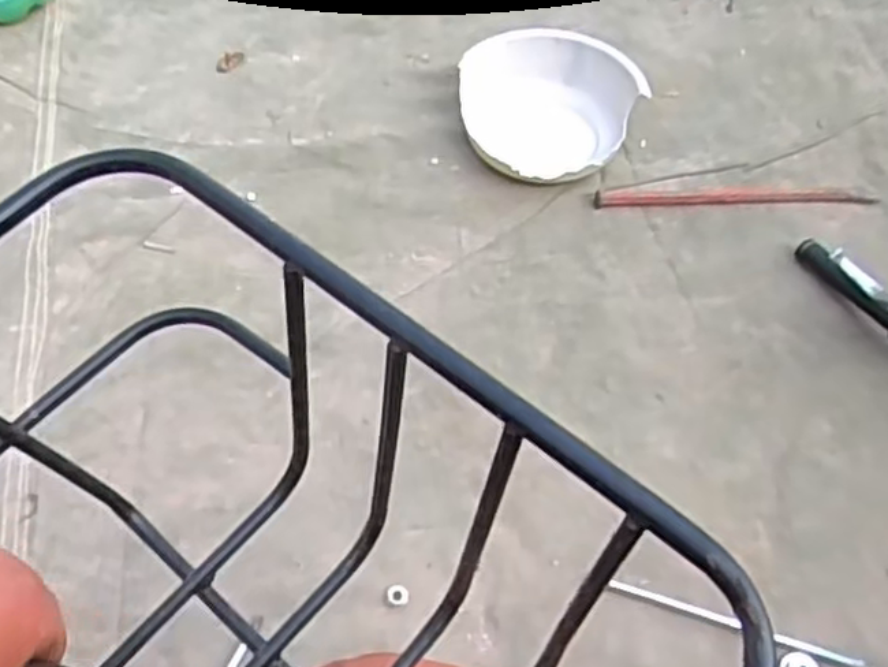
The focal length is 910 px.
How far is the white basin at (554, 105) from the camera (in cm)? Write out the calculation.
Endpoints: (458, 97), (651, 97)
True size ≈ 19.9 cm
Apparent size = 651 − 458 = 193 px
Distance = focal length × true size ÷ apparent size = 910 × 19.9 ÷ 193 = 93.8 cm
